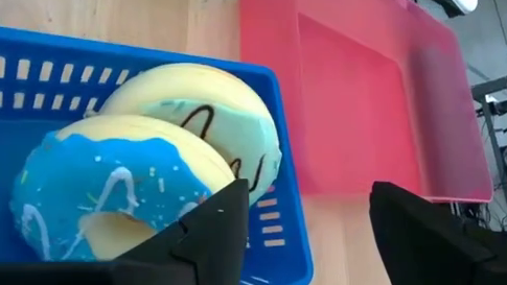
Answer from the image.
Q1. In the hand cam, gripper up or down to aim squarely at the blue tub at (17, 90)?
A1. Up

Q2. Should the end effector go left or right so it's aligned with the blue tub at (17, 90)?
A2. Left

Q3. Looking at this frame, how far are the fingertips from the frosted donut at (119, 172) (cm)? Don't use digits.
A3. Six centimetres

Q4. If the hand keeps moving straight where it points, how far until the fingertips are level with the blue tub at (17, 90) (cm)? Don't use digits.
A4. Four centimetres

